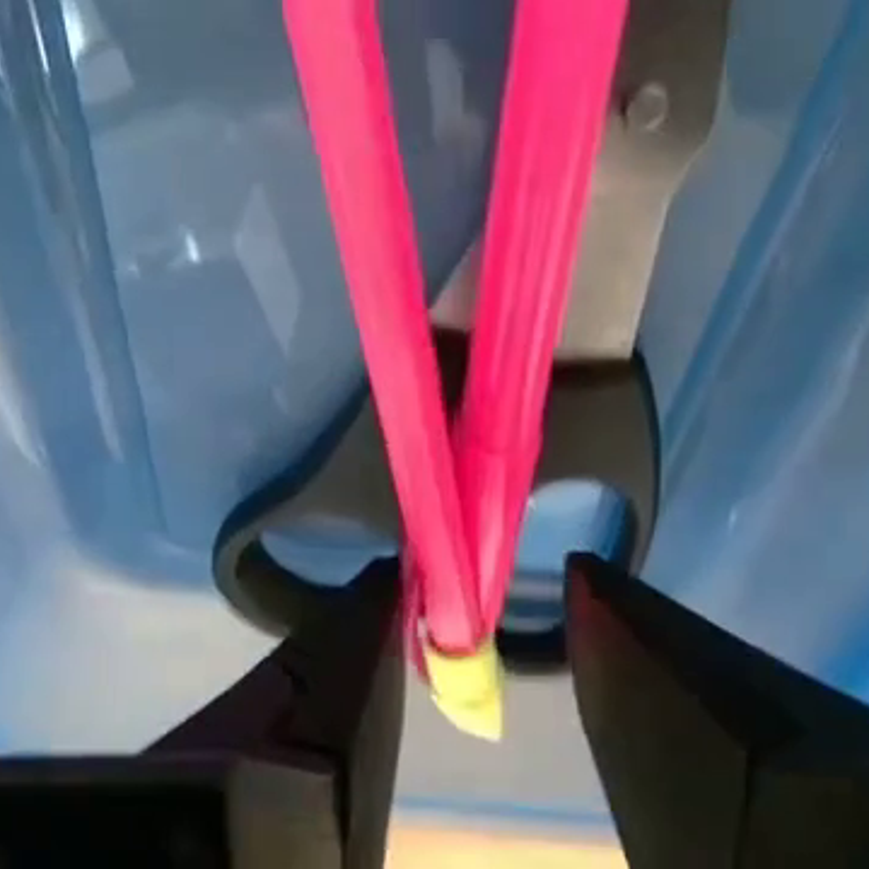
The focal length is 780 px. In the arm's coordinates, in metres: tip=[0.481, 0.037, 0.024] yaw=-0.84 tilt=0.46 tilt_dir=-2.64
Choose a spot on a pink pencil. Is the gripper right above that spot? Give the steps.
Pink pencil: at (435, 411)
Where the gripper would land: (476, 579)
Offset right in the image ≈ -0.007 m
Offset up in the image ≈ 0.027 m
Image right, in the arm's axes = (cos(yaw), sin(yaw)) = (cos(-0.84), sin(-0.84)) = (0.667, -0.745)
Image up, in the arm's axes = (-sin(yaw), cos(yaw)) = (0.745, 0.667)
Move = offset right · image right + offset up · image up = -0.007 · (0.667, -0.745) + 0.027 · (0.745, 0.667) = (0.015, 0.023) m
New position = tip + move = (0.481, 0.037) + (0.015, 0.023) = (0.496, 0.060) m
Length of the move = √(0.015² + 0.023²) = 0.027 m
Lined up (within 0.02 m)? 0.027 ≥ 0.02, so no
